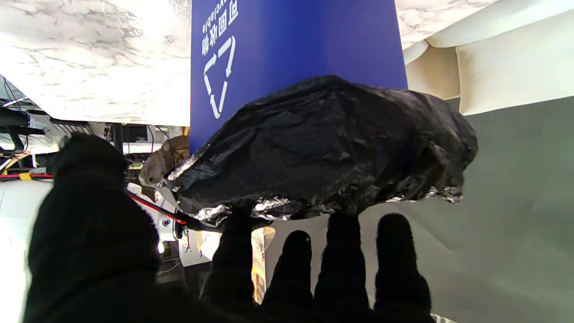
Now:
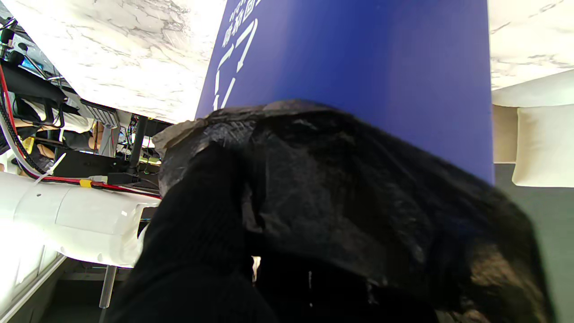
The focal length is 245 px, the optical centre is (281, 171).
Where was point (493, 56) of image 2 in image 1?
[419, 8]
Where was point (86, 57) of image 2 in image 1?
[53, 77]
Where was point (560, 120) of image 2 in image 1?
[491, 51]
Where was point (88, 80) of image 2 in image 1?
[57, 98]
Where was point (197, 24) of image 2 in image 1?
[156, 27]
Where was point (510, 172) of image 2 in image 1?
[458, 105]
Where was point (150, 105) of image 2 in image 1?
[124, 110]
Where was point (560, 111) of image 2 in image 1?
[490, 42]
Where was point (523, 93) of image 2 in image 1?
[458, 32]
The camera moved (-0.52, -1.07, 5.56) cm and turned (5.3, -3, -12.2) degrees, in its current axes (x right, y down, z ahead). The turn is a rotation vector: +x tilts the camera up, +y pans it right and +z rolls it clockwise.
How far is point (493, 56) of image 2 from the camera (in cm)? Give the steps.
Match in image 1: (419, 8)
Lens distortion: small
With the camera's turn undone = (419, 8) rotated by (-5.3, 3, 12.2) degrees = (458, 67)
Disparity in x = 458 - 493 = -35 px
Pixels from centre = 458 - 281 = 177 px
Depth = (focal length * move right - pixels from centre * move ahead) / disparity = (245 * (-0.52) - 177 * 5.56) / (-35) = (-127.4 - 984.12) / (-35) = -1111.52 / (-35) = 31.8 cm
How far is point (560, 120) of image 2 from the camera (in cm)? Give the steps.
Match in image 1: (491, 51)
Lens distortion: too large to triangulate
Depth by eye ≈ 40.3 cm
